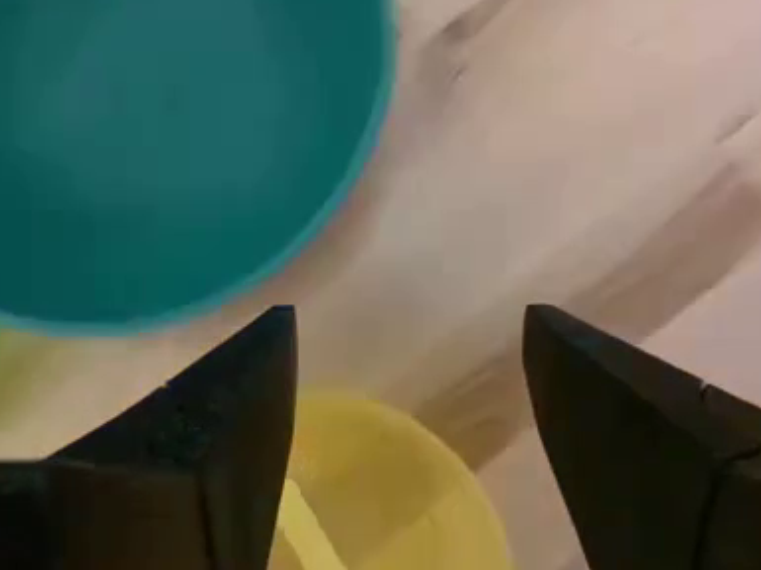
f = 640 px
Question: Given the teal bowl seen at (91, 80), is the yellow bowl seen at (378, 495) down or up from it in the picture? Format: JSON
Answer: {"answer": "down"}

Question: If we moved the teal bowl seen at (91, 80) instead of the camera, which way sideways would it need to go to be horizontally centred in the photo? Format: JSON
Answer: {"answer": "right"}

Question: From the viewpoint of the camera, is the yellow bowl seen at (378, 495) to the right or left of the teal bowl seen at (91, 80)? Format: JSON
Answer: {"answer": "right"}

